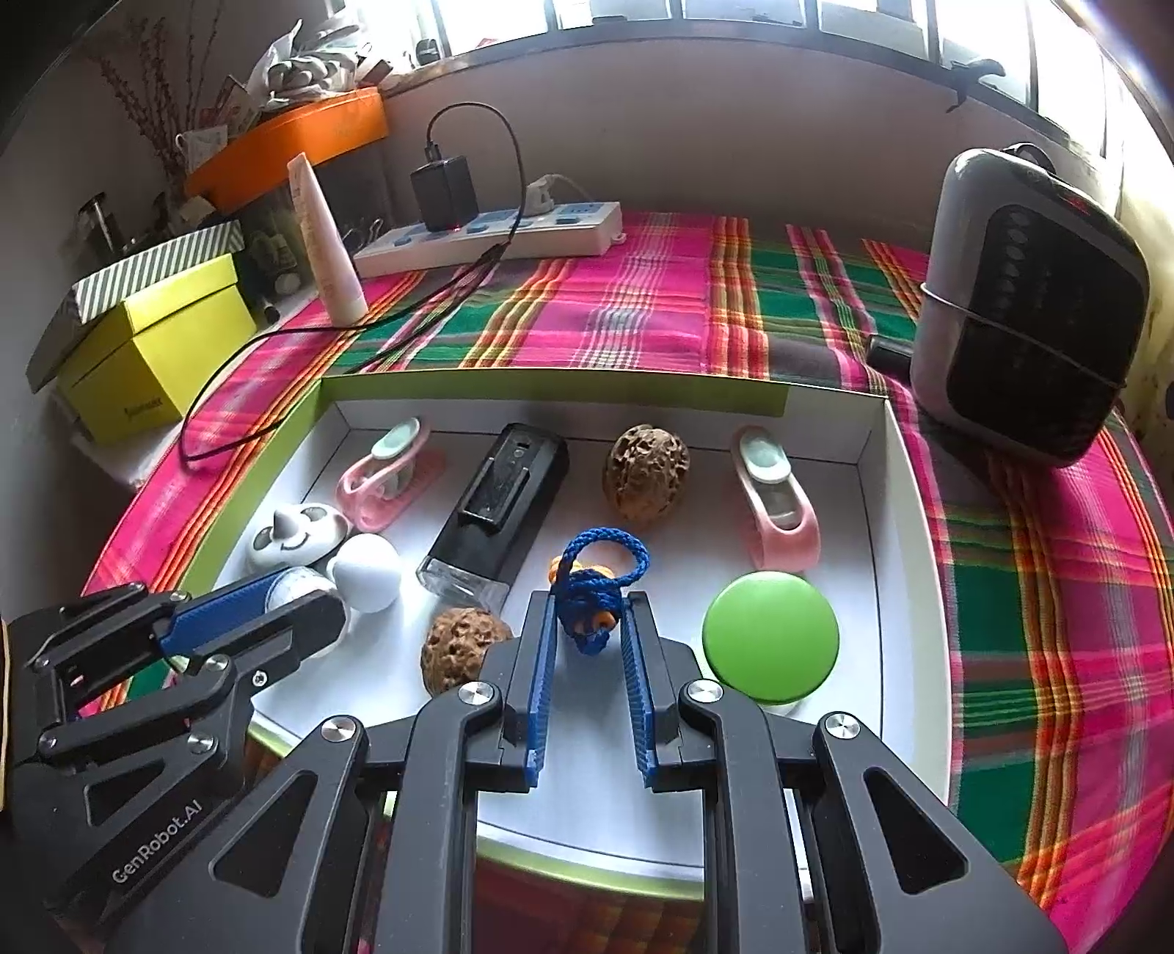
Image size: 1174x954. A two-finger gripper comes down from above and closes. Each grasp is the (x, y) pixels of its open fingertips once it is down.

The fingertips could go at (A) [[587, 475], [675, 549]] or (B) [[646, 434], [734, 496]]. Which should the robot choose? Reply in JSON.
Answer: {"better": "A", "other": "slips"}

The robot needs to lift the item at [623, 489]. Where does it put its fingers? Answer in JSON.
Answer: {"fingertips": [[583, 454], [726, 529]]}

